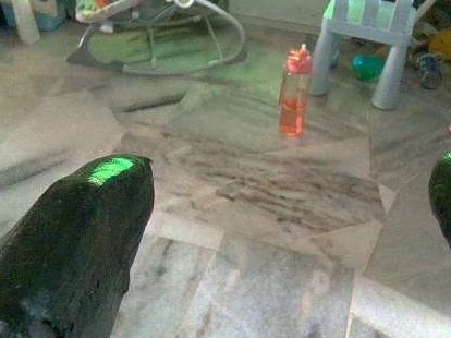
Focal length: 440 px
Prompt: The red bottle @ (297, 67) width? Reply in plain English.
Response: The estimated width of the red bottle @ (297, 67) is 0.3 feet.

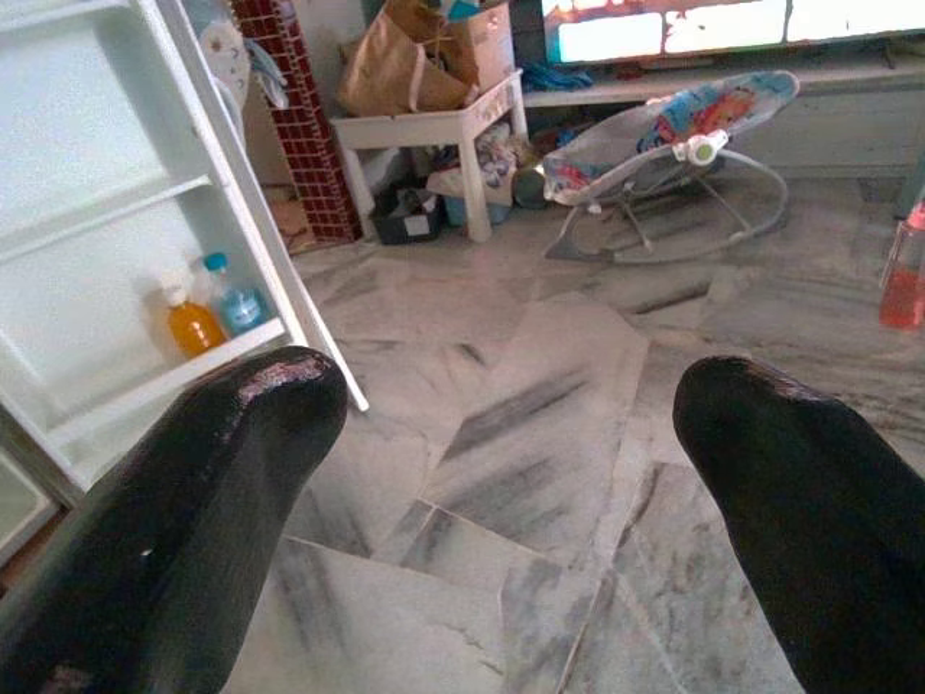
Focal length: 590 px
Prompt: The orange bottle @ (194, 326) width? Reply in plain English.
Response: The estimated width of the orange bottle @ (194, 326) is 0.2 feet.

